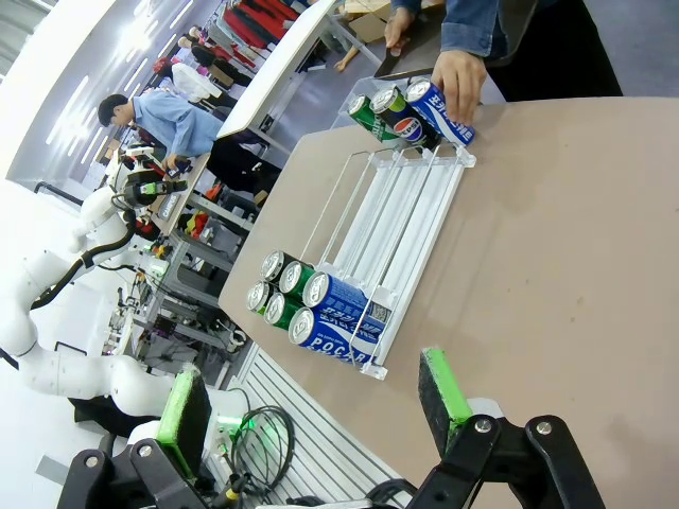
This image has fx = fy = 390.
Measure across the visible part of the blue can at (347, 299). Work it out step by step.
True size ≈ 5.0 cm
Edge pixels: (338, 319), (353, 287)
Size in the image = √((353 - 338)² + (319 - 287)²) = 35 px
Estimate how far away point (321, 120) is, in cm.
357.9
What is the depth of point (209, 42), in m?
4.403
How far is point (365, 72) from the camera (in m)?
3.329
